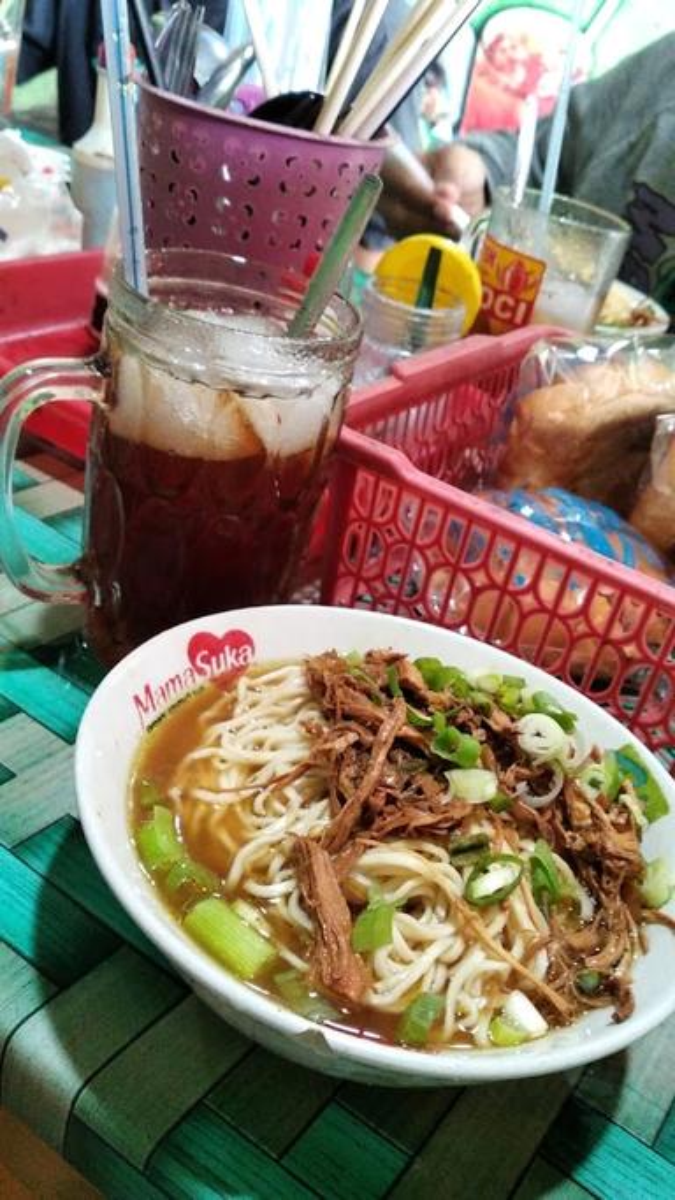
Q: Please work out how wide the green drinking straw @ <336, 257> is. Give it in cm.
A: 1.0cm
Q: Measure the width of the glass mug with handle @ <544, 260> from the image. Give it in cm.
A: 8.1cm
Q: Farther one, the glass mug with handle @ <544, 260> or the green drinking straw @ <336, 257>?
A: the glass mug with handle
